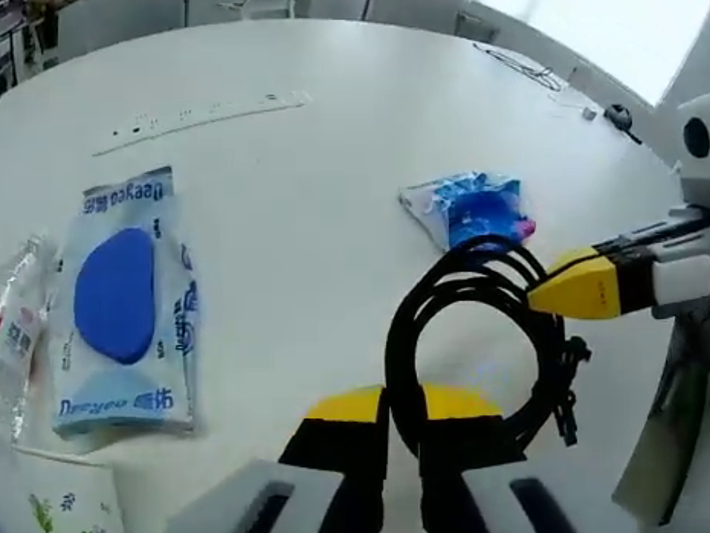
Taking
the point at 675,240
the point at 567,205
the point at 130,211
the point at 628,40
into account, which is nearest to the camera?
the point at 675,240

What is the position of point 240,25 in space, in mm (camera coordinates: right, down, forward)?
(-344, -638, 655)

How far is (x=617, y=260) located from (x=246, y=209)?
274 millimetres

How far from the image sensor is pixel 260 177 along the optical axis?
0.984ft

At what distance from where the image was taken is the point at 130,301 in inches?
7.42

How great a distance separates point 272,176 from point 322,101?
191mm

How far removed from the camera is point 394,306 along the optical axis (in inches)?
9.54

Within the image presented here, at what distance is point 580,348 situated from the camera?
5.80 inches

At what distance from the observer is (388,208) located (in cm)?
30.7

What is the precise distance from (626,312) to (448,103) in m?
0.520

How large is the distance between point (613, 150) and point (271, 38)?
97.6 centimetres

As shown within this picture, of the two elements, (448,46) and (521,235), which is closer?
(521,235)

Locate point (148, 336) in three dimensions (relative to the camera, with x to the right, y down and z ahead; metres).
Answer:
(-0.140, 0.049, 0.181)

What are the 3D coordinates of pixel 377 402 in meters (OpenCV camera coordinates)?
(0.006, 0.042, 0.093)

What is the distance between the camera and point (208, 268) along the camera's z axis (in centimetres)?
23.0

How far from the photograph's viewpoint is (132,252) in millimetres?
210

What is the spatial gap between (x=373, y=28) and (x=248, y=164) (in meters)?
0.850

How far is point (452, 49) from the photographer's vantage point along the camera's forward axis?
86.1 centimetres

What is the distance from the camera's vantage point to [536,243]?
0.320 m

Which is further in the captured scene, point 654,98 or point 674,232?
point 654,98

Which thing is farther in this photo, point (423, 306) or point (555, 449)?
point (555, 449)

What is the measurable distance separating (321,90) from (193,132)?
21.5 cm

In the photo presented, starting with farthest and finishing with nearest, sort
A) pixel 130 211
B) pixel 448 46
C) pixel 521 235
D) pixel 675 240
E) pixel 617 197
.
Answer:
pixel 448 46 → pixel 617 197 → pixel 521 235 → pixel 130 211 → pixel 675 240
